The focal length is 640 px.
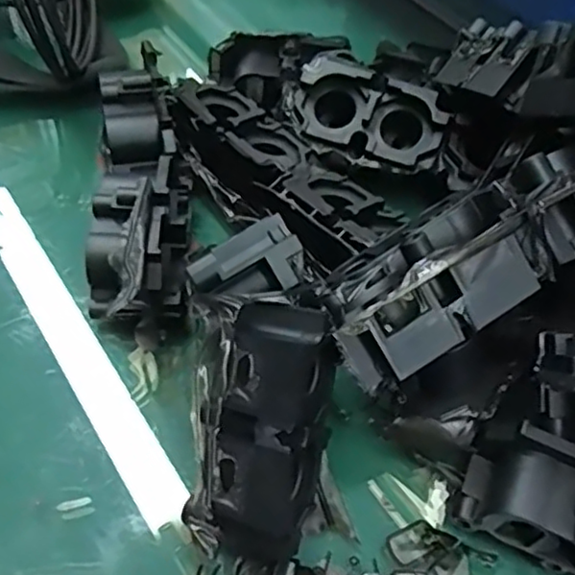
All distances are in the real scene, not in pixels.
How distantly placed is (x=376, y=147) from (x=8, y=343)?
25.2 centimetres

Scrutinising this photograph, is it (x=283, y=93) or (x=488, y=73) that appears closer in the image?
(x=488, y=73)

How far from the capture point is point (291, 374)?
258 mm

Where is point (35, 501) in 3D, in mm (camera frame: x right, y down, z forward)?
(-115, 98, 294)

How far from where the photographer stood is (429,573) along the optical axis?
289mm

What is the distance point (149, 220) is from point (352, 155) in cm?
15.4

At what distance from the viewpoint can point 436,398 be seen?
31.6cm

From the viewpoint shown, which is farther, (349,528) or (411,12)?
(411,12)

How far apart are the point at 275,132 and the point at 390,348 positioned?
194mm

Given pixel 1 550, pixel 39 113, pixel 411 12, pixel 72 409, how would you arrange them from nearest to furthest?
pixel 1 550, pixel 72 409, pixel 39 113, pixel 411 12

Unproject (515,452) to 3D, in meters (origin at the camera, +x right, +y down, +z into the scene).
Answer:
(0.104, 0.075, 0.292)

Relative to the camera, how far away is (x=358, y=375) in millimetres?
289

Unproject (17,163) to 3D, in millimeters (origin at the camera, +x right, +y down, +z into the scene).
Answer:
(-593, -272, 1411)

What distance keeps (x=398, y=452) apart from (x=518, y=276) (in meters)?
0.114

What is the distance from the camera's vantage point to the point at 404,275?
0.890 feet

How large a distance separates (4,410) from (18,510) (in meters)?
0.053

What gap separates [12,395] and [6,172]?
123.2cm

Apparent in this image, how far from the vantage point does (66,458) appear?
0.308 m

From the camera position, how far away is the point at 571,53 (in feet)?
0.999

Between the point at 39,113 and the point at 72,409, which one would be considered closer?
the point at 72,409

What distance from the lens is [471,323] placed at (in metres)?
0.282

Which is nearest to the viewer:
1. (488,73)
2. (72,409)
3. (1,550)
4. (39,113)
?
(1,550)

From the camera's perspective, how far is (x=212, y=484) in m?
0.271
